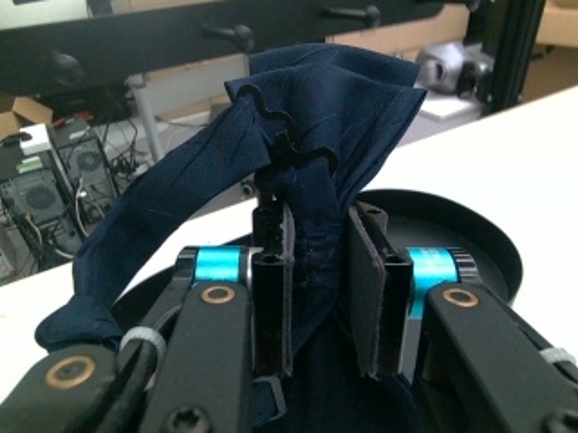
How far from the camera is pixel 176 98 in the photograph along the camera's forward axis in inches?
70.20

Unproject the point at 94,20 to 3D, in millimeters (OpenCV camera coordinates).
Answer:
(-79, -80, 155)

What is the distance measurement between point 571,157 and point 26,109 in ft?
8.02

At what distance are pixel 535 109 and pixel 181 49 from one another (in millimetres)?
599

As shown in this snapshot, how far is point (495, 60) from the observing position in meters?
1.37

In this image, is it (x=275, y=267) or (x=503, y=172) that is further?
(x=503, y=172)

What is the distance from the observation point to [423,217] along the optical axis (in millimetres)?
335

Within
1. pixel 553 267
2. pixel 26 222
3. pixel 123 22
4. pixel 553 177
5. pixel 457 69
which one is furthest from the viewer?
pixel 457 69

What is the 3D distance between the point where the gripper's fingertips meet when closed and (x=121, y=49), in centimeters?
12.1

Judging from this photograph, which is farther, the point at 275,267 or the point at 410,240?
the point at 410,240

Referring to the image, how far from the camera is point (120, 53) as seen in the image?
163 mm

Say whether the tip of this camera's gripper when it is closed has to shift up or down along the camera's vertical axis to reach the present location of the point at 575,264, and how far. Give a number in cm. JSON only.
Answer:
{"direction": "down", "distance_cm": 3.0}

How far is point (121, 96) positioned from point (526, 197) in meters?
2.65

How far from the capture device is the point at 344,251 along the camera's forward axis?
0.09 metres

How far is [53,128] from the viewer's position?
1.54 meters

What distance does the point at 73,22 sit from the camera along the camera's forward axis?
0.15 m

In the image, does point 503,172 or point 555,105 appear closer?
point 503,172

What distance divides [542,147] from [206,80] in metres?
1.63

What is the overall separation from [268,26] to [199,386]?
18.8cm

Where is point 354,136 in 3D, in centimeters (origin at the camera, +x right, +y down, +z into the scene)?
(1.5, -1.8, 8.9)

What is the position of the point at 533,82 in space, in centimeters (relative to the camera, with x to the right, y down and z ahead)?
(118.0, -65.0, 191.0)

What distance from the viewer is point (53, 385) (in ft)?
0.16

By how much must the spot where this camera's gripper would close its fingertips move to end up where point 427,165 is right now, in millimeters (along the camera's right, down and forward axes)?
(154, -67, 349)

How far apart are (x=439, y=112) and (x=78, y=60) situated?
7.767 ft

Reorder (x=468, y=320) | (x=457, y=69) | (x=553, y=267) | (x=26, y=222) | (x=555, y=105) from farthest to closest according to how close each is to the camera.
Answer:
(x=457, y=69)
(x=26, y=222)
(x=555, y=105)
(x=553, y=267)
(x=468, y=320)

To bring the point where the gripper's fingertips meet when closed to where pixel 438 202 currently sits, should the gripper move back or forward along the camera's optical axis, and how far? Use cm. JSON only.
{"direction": "forward", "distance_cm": 21.0}

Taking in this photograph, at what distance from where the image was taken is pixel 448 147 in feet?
1.65
